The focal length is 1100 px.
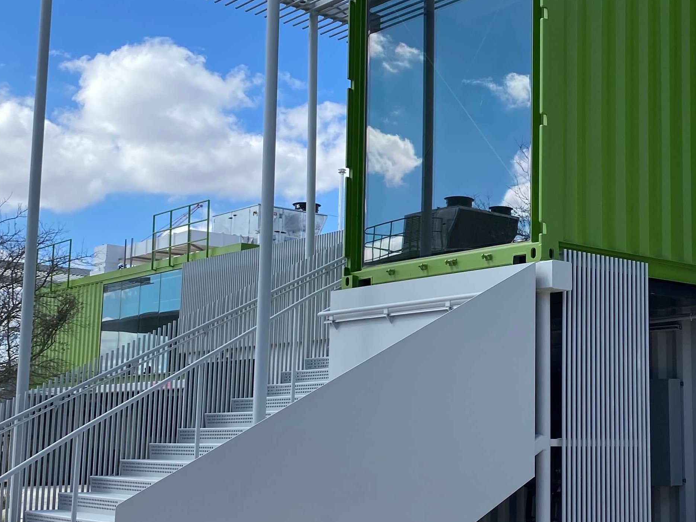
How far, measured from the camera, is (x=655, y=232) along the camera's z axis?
810 centimetres

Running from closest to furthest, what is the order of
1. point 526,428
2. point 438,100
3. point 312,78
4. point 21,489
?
point 526,428 → point 438,100 → point 21,489 → point 312,78

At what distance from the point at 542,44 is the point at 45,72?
5.61 metres

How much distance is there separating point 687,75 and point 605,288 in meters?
2.08

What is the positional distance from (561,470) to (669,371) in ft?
7.84

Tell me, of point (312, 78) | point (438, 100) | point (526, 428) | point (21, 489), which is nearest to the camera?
point (526, 428)

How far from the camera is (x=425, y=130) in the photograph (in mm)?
8595

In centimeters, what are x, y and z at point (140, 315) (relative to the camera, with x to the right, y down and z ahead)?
(-525, 139, 2931)

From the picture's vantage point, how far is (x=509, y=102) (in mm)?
7883

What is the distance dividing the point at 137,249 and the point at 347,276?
24063 millimetres

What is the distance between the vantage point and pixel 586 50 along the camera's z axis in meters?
7.79

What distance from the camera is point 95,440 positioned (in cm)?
1032

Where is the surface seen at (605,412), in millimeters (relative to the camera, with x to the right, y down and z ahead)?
(1812, 1071, 7611)

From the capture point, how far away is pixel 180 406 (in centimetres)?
1068

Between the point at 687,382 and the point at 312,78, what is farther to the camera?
the point at 312,78

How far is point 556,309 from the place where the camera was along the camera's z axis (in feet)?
24.9

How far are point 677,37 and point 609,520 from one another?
3805 millimetres

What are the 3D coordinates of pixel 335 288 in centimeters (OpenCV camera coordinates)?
(-12, 28, 1131)

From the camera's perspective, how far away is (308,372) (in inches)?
427

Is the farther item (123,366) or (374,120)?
(123,366)

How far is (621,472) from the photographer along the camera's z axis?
299 inches

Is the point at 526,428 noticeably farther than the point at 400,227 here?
No

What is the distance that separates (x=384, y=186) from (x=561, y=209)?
1.88 meters
